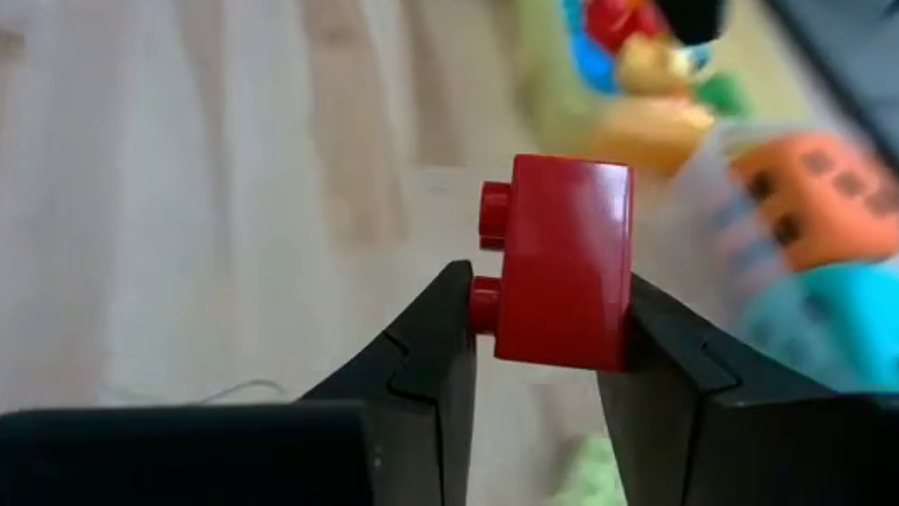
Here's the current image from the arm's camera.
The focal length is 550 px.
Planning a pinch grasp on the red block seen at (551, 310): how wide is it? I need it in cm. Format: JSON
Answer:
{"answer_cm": 1.9}
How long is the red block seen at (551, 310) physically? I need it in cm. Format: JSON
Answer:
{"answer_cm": 3.1}
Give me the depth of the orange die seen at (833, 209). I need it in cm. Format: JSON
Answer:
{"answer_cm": 28.9}
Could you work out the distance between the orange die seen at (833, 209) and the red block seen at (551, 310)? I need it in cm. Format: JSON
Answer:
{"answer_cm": 27.0}
